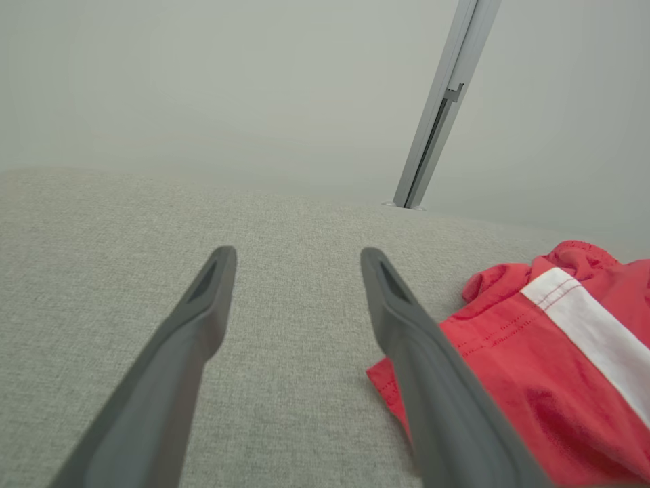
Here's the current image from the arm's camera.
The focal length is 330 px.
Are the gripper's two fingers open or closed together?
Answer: The two fingers are open, with a gap between them.
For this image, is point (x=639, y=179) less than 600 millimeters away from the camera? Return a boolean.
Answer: False
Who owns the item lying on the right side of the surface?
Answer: I can't tell who owns it from the photo.
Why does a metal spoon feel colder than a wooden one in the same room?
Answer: Metal conducts heat away from your hand faster than wood does.
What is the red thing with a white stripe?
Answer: It's a piece of fabric that looks like a garment.
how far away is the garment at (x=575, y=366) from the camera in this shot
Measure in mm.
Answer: Around 185 millimeters.
